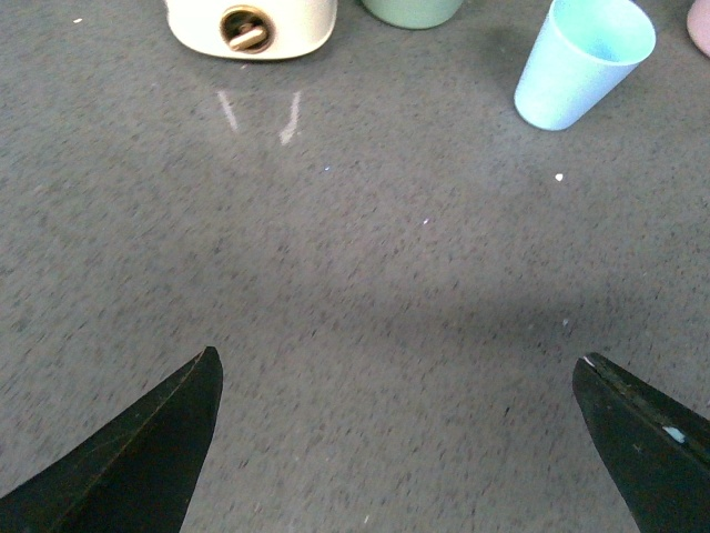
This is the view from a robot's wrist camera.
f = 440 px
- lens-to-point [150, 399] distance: 8.0cm.
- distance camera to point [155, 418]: 7.5cm.
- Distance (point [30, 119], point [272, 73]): 18.5cm.
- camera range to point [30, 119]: 32.6cm.
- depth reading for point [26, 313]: 27.2cm.
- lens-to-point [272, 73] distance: 36.8cm.
